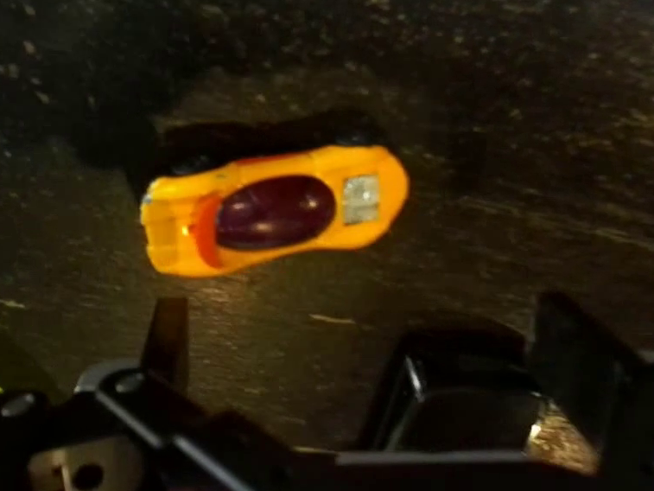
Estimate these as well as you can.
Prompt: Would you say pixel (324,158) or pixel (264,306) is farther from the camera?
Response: Pixel (264,306).

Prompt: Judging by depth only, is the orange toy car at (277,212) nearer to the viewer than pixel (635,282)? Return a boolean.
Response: True

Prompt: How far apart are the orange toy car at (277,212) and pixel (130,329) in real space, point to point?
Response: 7.1 centimeters.

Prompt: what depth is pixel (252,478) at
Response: 8.3 centimeters.

